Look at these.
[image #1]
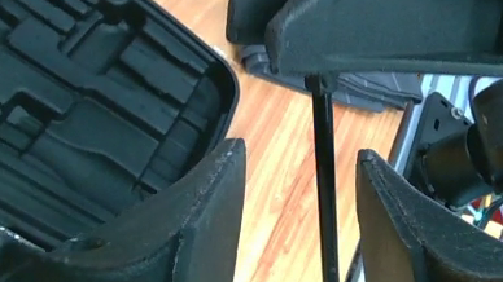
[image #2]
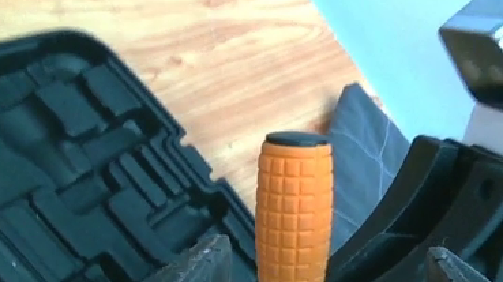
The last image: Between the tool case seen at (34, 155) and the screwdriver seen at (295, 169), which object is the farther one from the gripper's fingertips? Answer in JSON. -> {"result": "tool case"}
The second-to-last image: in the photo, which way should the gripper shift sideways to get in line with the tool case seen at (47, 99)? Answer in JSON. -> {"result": "left"}
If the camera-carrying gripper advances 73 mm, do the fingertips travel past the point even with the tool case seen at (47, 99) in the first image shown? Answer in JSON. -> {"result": false}
